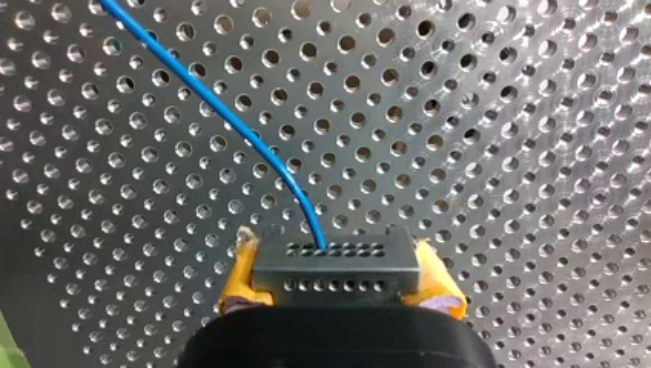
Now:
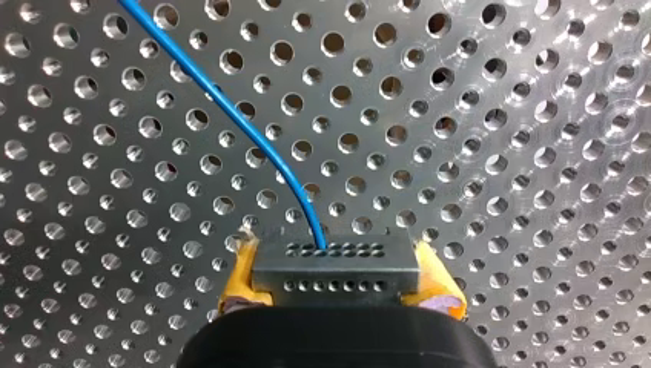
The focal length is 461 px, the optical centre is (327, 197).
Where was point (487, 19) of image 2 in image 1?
[464, 64]
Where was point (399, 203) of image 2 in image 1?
[397, 199]
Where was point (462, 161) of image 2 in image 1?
[448, 168]
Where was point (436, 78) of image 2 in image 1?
[428, 107]
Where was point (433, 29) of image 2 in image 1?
[425, 72]
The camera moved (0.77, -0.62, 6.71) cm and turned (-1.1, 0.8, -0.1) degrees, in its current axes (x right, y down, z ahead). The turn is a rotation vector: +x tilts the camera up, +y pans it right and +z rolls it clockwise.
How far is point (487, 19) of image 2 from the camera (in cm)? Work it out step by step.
Same point in image 1: (464, 64)
Lens distortion: small
With the camera's turn undone = (464, 64) rotated by (1.1, -0.8, 0.1) degrees = (458, 55)
Shift in y = 55 − 19 = 36 px
Pixels from centre = 55 − 197 = -142 px
Depth = (focal length × move down − pixels from centre × move ahead) ÷ shift = (461 × (-0.62) − (-142) × 6.71) ÷ 36 = (-285.82 − (-952.82)) ÷ 36 = 667 ÷ 36 = 18.5 cm
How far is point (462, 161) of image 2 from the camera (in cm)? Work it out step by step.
Same point in image 1: (448, 168)
Lens distortion: small
With the camera's turn undone = (448, 168) rotated by (1.1, -0.8, 0.1) degrees = (441, 159)
Shift in x = 441 − 462 = -21 px
Pixels from centre = 441 − 327 = 114 px
Depth = (focal length × move right − pixels from centre × move ahead) ÷ shift = (461 × 0.77 − 114 × 6.71) ÷ (-21) = (354.97 − 764.94) ÷ (-21) = -409.97 ÷ (-21) = 19.5 cm
